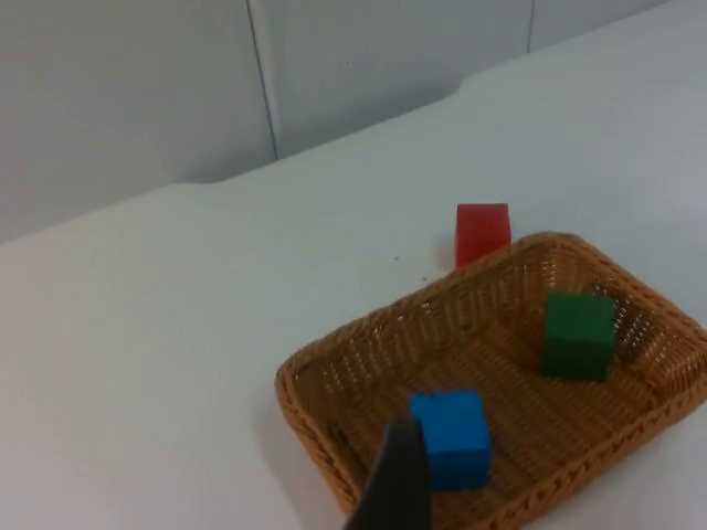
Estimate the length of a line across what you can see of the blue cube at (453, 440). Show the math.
Real size ≈ 6.9 cm
Edges: (443, 392), (464, 489)
Apparent size = √((464 - 443)² + (489 - 392)²) = 99 px
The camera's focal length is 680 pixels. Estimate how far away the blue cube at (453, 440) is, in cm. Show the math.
Depth = focal length · real size / apparent size = 680 · 6.9 / 99 = 47.4 cm
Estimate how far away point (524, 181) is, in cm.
75.5
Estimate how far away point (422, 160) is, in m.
0.801
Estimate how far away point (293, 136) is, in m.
0.844
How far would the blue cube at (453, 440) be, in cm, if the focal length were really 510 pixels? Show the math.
Depth = focal length · real size / apparent size = 510 · 6.9 / 99 = 35.5 cm
